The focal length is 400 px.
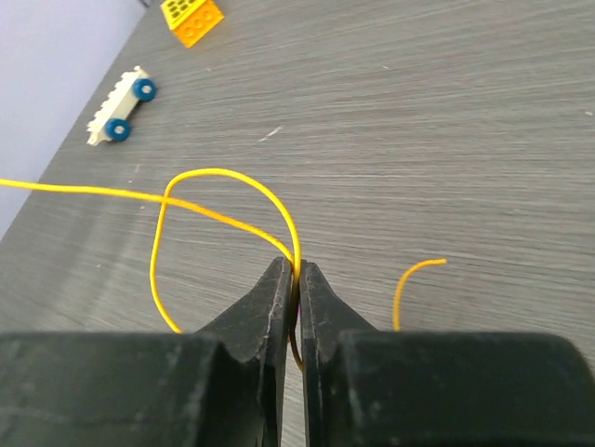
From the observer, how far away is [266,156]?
0.351 metres

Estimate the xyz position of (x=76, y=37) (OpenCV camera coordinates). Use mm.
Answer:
(-380, -319, 690)

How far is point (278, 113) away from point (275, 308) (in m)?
0.301

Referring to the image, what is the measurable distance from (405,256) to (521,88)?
0.132 metres

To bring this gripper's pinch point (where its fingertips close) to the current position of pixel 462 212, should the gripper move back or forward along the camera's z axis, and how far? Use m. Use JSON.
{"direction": "forward", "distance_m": 0.086}

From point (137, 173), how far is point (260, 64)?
183mm

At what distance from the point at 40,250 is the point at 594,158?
551mm

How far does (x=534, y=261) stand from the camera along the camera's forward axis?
0.203 m

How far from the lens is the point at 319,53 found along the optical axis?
383 mm

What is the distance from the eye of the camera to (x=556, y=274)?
0.195m

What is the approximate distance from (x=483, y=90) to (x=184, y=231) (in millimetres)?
263

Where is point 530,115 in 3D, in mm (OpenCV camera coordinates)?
(141, -65, 241)

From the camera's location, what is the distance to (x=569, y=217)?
204 millimetres

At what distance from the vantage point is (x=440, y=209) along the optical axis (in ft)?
0.798

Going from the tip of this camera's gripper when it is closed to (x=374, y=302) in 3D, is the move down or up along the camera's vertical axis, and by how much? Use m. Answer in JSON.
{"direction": "down", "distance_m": 0.029}

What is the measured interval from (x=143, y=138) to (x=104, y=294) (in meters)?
0.200

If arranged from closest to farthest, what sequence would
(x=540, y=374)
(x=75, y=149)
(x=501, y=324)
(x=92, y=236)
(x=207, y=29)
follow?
(x=540, y=374) → (x=501, y=324) → (x=92, y=236) → (x=207, y=29) → (x=75, y=149)

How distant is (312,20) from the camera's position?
41.6 cm

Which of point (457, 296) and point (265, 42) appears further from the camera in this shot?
point (265, 42)

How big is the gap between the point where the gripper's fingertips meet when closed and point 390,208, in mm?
131

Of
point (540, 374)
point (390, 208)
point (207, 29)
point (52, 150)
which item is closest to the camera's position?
point (540, 374)

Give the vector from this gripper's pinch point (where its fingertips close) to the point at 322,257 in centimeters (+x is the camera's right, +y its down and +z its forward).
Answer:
(1.8, 0.5, 12.2)

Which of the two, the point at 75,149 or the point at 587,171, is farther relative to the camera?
the point at 75,149

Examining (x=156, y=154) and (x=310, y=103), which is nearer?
(x=310, y=103)

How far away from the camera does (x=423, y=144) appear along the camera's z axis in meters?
0.272

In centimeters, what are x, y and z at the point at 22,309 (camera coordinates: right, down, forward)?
(-30.5, 9.5, 44.5)

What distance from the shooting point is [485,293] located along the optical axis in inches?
8.18
